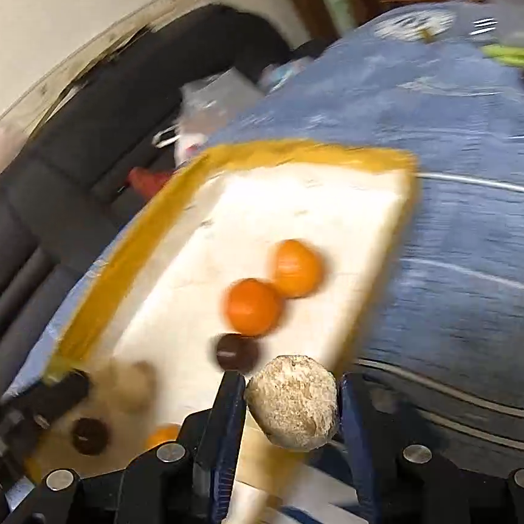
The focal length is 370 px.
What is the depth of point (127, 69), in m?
0.905
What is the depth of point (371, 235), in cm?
24.1
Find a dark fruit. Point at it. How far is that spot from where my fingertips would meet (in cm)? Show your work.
Where the fingertips would meet: at (291, 387), depth ≈ 12.9 cm
Dark fruit: at (238, 352), depth ≈ 20.4 cm
Ahead = object depth − fingertip depth = 20.4 − 12.9 = 7.5 cm
Right of the fingertips ≈ -2.9 cm
Down from the fingertips ≈ 0.1 cm
Distance = √(ahead² + right² + down²) = √(7.5² + (-2.9)² + 0.1²) = 8.0 cm
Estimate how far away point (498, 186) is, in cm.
22.0
